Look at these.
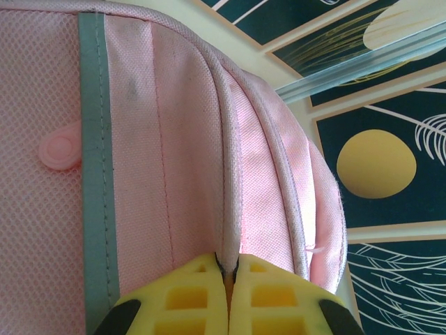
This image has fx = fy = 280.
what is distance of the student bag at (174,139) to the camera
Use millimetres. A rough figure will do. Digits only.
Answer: 112
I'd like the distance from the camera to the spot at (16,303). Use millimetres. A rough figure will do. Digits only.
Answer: 85
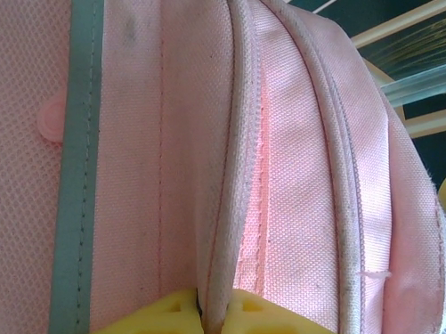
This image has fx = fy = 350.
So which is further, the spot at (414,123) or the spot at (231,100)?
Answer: spot at (414,123)
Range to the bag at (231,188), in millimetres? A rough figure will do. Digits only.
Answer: 86
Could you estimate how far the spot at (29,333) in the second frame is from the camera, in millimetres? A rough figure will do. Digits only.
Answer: 84
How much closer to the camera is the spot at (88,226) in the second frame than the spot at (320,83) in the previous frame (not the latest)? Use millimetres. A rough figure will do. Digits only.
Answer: 668
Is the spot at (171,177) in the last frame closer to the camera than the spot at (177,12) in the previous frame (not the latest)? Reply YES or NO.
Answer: YES.
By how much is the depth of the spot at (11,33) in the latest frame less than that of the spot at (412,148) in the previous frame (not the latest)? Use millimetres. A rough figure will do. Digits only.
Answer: 560
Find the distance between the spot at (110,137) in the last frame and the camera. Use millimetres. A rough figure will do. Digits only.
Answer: 100
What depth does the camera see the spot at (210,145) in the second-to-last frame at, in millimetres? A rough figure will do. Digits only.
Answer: 103
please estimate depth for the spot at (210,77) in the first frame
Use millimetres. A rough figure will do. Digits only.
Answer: 109
